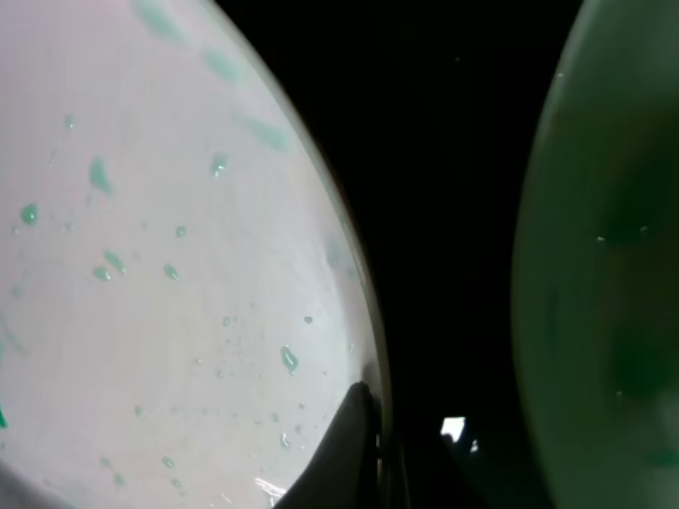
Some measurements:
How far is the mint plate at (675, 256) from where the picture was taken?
About 7.0 cm
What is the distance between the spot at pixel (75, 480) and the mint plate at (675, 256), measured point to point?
About 17.2 cm
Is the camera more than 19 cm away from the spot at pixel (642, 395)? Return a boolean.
False
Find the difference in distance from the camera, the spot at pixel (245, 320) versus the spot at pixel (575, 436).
About 2.2 cm
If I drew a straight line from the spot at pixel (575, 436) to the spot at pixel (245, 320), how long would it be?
About 7.3 cm
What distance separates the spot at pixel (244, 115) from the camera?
About 9.0 cm
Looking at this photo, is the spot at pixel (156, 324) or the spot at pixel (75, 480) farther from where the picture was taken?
The spot at pixel (75, 480)
